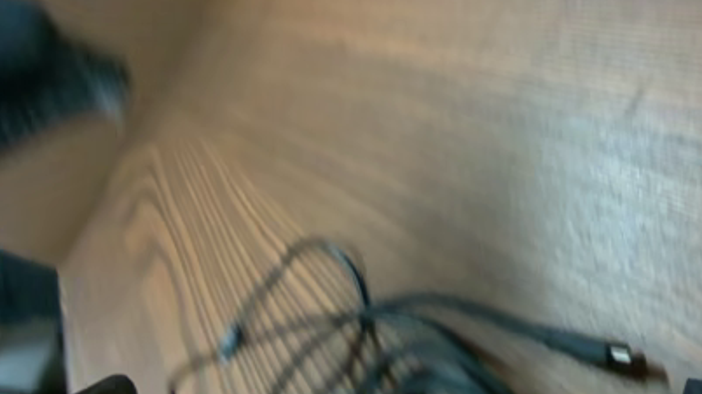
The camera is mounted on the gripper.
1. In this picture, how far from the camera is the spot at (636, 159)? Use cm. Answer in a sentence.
The spot at (636, 159) appears at a camera distance of 19.0 centimeters.
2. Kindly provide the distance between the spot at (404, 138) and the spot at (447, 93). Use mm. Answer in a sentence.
Between the spot at (404, 138) and the spot at (447, 93), the distance is 35 millimeters.
